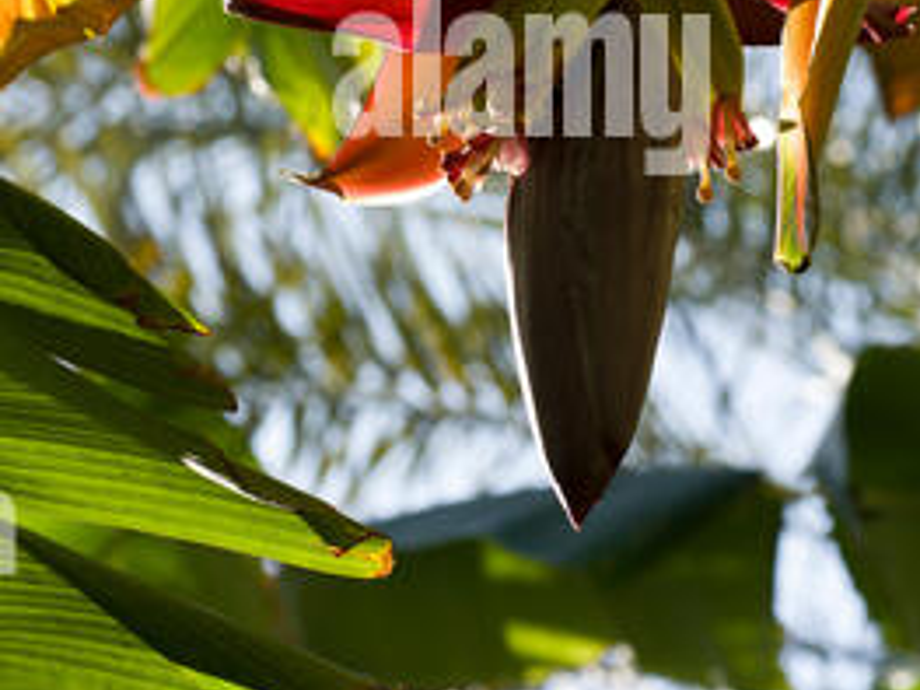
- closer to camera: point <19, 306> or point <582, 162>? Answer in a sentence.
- When point <19, 306> and point <582, 162> are compared by distance to the camera, the closer is point <582, 162>.
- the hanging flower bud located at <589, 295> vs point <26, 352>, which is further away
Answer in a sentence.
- Between the hanging flower bud located at <589, 295> and point <26, 352>, the greater distance from the camera belongs to point <26, 352>.
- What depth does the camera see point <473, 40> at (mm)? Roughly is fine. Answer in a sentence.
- From where the picture was taken, point <473, 40> is about 1166 mm away.
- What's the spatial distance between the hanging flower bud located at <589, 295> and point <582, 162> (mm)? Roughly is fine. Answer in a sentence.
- The hanging flower bud located at <589, 295> and point <582, 162> are 54 mm apart.
